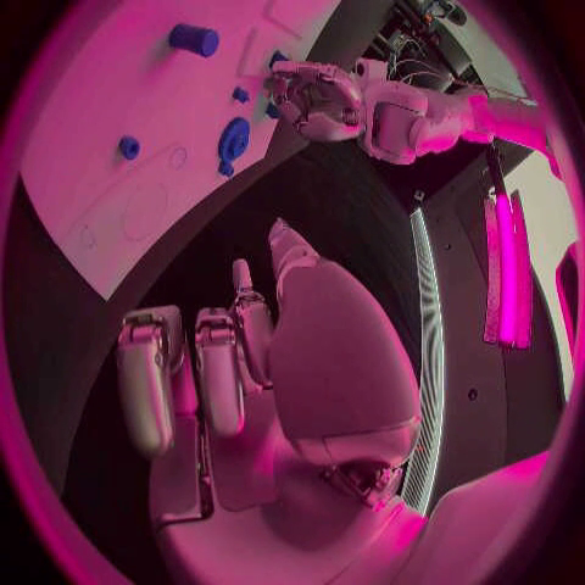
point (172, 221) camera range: 21.0 centimeters
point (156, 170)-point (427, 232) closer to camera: point (156, 170)
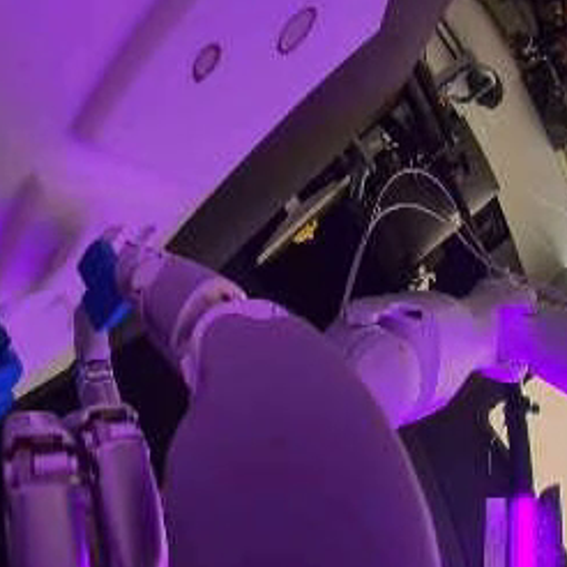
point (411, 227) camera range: 153.8 centimeters
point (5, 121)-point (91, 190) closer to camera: point (5, 121)
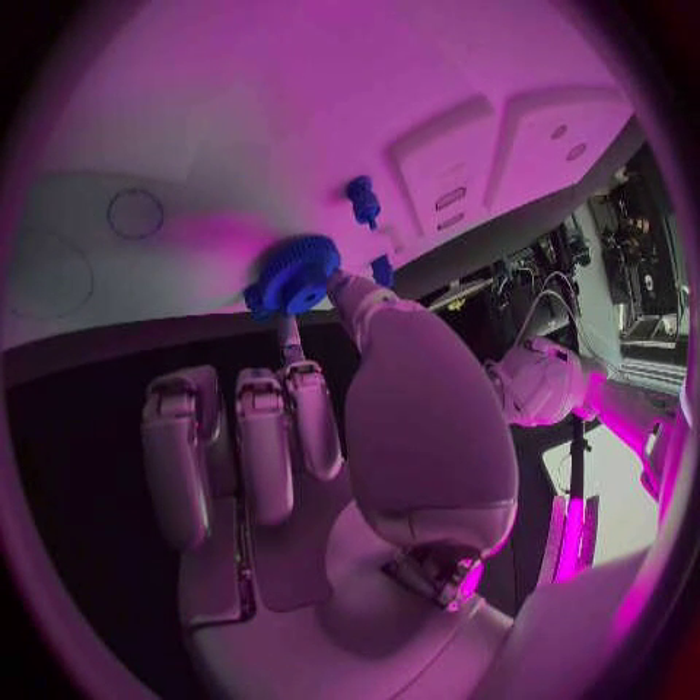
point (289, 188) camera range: 7.6 centimeters
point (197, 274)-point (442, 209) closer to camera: point (197, 274)
